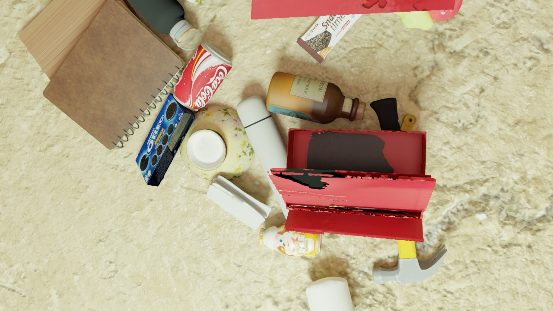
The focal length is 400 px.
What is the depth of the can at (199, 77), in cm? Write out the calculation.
Edge pixels: (219, 50), (183, 106)
Real size across the line of sight ≈ 11.3 cm
Size in pixels = √((219 - 183)² + (106 - 50)²) = 67 px
Distance from the camera = focal length × real size / size in pixels = 400 × 11.3 / 67 = 67.5 cm
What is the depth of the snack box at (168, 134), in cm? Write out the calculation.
Edge pixels: (183, 106), (144, 180)
Real size across the line of sight ≈ 15.0 cm
Size in pixels = √((183 - 144)² + (180 - 106)²) = 84 px
Distance from the camera = focal length × real size / size in pixels = 400 × 15.0 / 84 = 71.4 cm
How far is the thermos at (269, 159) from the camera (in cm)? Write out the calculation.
Edge pixels: (238, 103), (287, 214)
Real size across the line of sight ≈ 21.1 cm
Size in pixels = √((287 - 238)² + (214 - 103)²) = 121 px
Distance from the camera = focal length × real size / size in pixels = 400 × 21.1 / 121 = 69.8 cm
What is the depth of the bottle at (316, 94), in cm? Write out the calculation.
Edge pixels: (267, 90), (364, 112)
Real size across the line of sight ≈ 16.2 cm
Size in pixels = √((364 - 267)² + (112 - 90)²) = 99 px
Distance from the camera = focal length × real size / size in pixels = 400 × 16.2 / 99 = 65.5 cm
